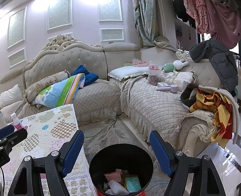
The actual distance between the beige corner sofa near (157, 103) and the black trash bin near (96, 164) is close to 24.7 inches.
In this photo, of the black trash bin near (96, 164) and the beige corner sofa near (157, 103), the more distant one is the beige corner sofa.
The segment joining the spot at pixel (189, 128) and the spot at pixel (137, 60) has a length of 51.3 inches.
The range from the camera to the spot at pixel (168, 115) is 25.6 inches.
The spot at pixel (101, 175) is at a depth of 12.9 inches.
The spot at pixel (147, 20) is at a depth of 52.6 inches.
